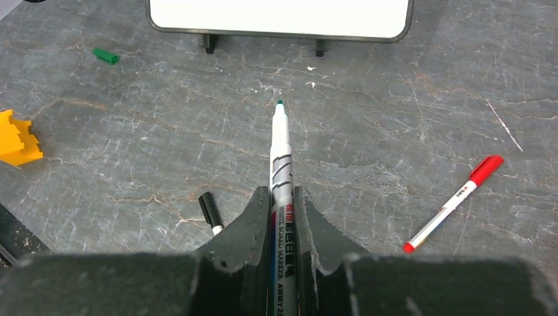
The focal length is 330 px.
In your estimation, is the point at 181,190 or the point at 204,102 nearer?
the point at 181,190

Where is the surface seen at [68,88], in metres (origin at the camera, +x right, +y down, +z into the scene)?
(-0.295, -0.097, 0.469)

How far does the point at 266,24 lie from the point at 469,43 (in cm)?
25.4

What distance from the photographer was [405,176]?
35.2 centimetres

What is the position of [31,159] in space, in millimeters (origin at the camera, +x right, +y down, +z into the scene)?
(-315, 2, 427)

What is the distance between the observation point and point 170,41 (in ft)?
1.565

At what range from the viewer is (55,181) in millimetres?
413

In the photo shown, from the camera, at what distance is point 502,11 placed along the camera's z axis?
41.6 centimetres

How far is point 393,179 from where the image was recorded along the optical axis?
353 mm

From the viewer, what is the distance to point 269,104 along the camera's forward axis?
0.411 m

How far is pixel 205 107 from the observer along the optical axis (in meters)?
0.423

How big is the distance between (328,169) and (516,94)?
0.765ft

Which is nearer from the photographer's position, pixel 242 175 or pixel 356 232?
pixel 356 232

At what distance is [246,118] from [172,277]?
0.381 meters

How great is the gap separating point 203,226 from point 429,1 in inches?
16.13

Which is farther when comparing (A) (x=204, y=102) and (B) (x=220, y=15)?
(A) (x=204, y=102)

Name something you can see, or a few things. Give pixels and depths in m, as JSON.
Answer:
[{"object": "green-tipped marker", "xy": [279, 154], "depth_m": 0.151}]

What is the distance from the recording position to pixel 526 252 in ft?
1.007
